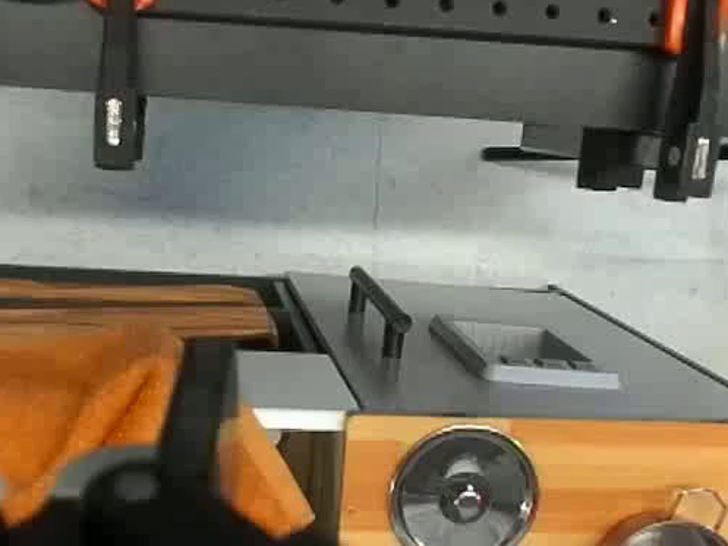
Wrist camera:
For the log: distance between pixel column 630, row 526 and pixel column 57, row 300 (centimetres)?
Approx. 65.9 cm.

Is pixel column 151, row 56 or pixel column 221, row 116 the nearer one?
Pixel column 151, row 56.

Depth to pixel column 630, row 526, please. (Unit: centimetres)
Approx. 78.6 cm.

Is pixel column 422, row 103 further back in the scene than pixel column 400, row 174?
No.

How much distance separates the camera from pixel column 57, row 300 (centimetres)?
Approx. 115.5 cm.

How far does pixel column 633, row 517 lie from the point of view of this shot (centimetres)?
Approx. 79.1 cm.

